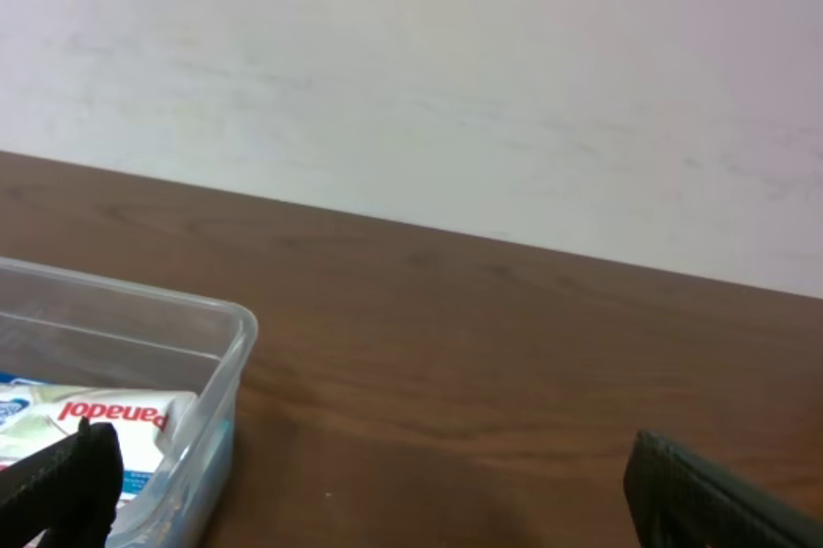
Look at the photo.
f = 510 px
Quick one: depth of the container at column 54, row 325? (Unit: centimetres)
approx. 27.6 cm

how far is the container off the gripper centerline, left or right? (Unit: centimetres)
left 17.5 cm

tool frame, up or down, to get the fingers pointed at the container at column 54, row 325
down

